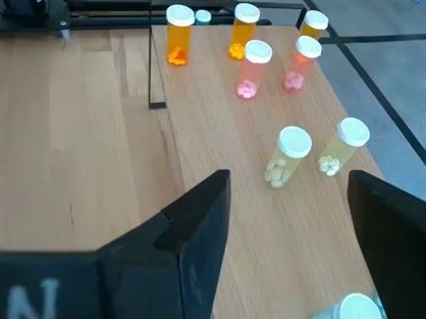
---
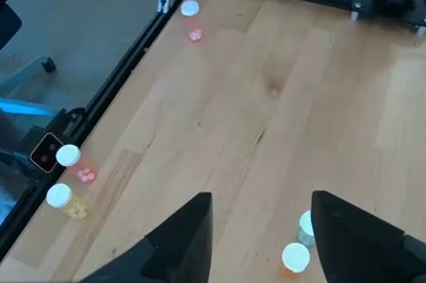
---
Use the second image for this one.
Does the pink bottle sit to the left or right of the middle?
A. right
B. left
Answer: B
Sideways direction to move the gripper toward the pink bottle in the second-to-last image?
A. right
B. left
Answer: A
